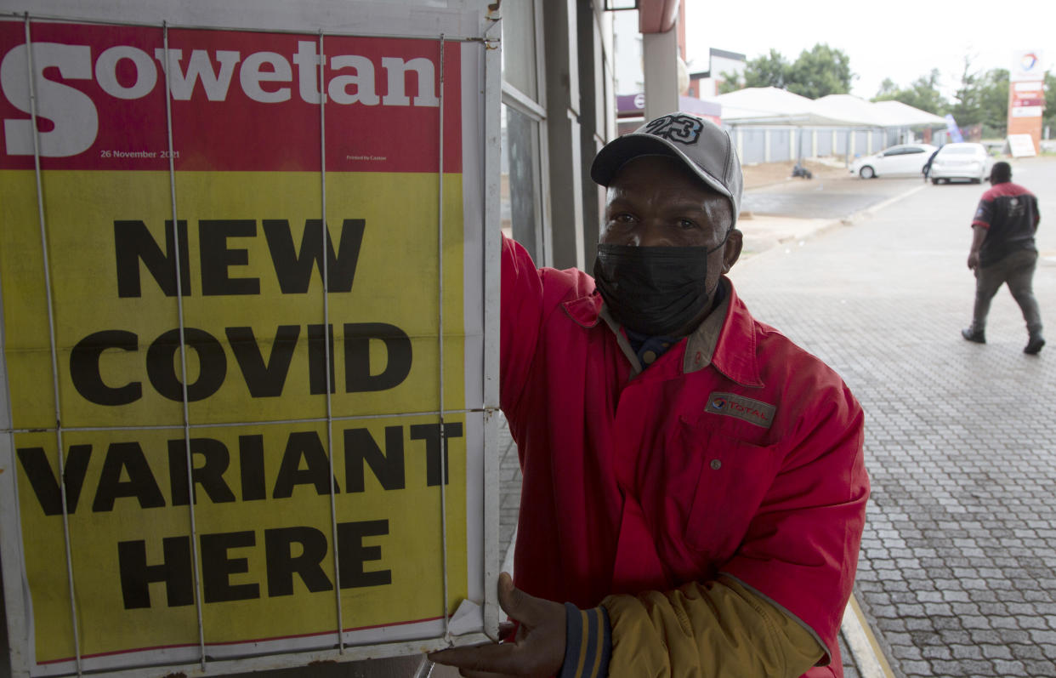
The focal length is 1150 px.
The surface at (396, 46) is how far from the camera?
Answer:
118.2 cm
How far is it from the grey baseball cap at pixel (682, 148) over to the black face mask at pixel (654, 285)?
Answer:
19.7 cm
Tell me whether the surface at (10, 394) is closer to the camera than the grey baseball cap.
Answer:
Yes
Camera distance of the surface at (258, 176)?
Answer:
116.7 cm
Measure the straight-line distance from the man in red jacket at pixel (672, 444) to the surface at (10, 394).
Answer:
81.2 cm
the camera and the man in red jacket at pixel (672, 444) less than 300 cm apart?
Answer:
Yes
